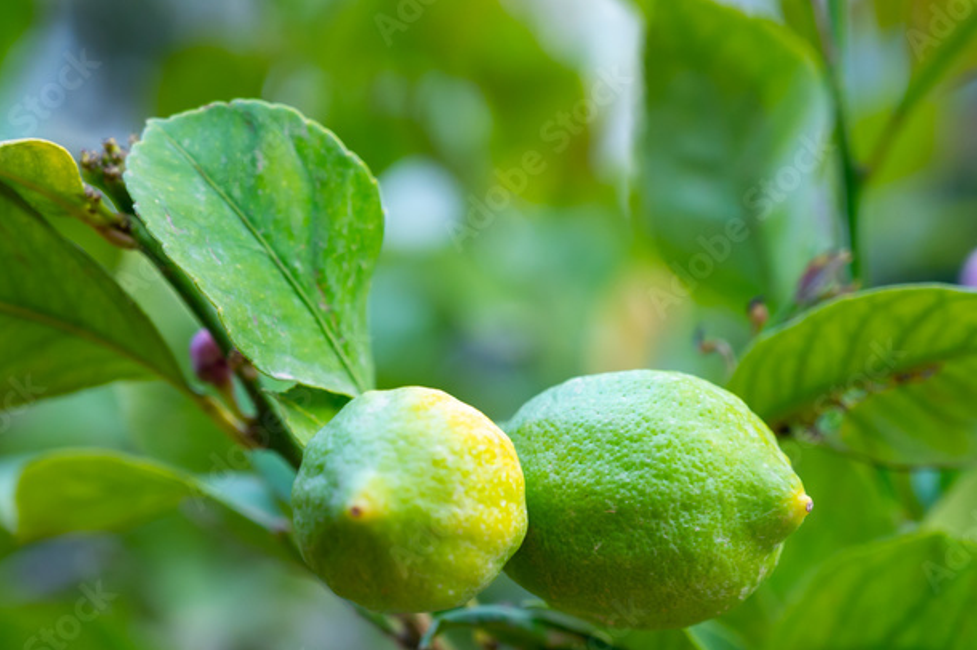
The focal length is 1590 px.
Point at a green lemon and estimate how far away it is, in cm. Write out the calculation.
Position in the image: (651, 500)
Opposite edges: (526, 477), (801, 522)
Span in the image = √((801 − 526)² + (522 − 477)²) = 279 px
Real span ≈ 5.8 cm
Depth = focal length × real span / span in the image = 1590 × 5.8 / 279 = 33.1 cm
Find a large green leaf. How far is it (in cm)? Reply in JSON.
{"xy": [926, 369], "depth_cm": 40.2}
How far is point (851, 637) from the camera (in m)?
0.427
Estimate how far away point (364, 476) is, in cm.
30.2
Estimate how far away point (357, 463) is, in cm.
30.5
